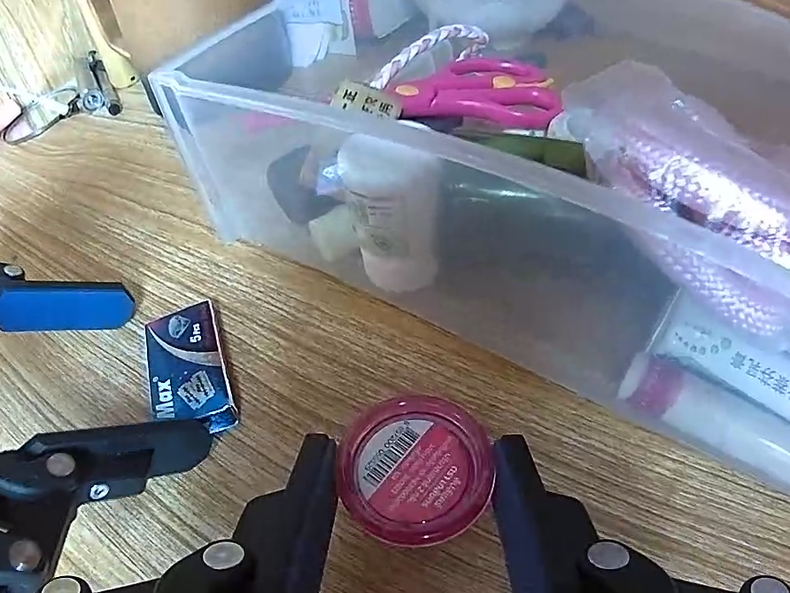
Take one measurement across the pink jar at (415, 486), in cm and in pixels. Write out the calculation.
Real size ~ 3.5 cm
Edges: (415, 394), (415, 547)
Size in pixels = 547 - 394 = 153 px
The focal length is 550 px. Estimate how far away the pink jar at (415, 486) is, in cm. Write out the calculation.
Depth = focal length * real size / size in pixels = 550 * 3.5 / 153 = 12.6 cm
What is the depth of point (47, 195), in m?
0.258
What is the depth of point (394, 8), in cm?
23.0
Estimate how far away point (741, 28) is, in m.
0.167
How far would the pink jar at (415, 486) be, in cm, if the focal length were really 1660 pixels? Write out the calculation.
Depth = focal length * real size / size in pixels = 1660 * 3.5 / 153 = 38.0 cm
